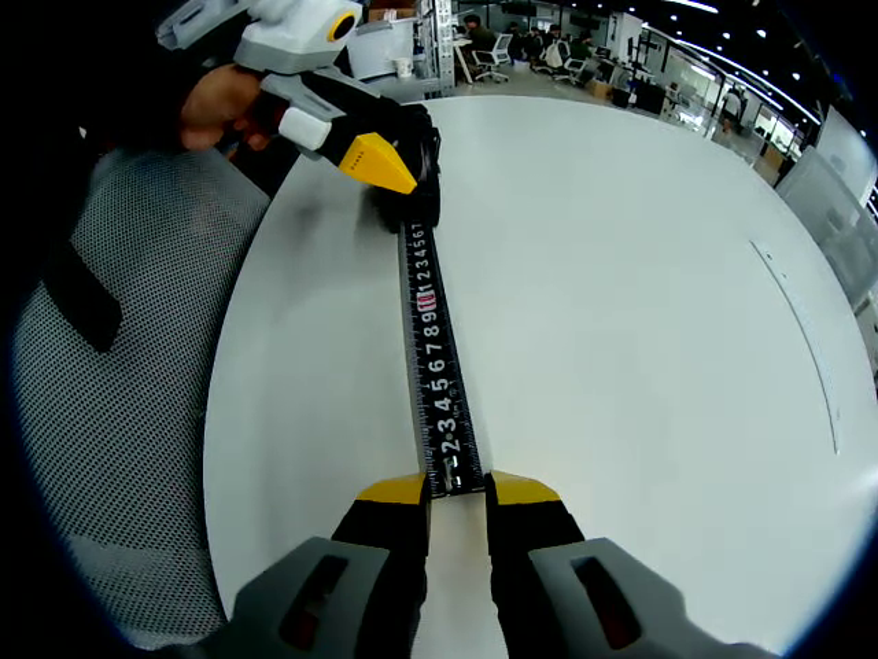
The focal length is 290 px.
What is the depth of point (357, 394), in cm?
14.9
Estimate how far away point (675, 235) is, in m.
0.203
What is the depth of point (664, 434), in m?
0.125
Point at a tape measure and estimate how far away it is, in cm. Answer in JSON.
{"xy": [443, 424], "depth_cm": 12.5}
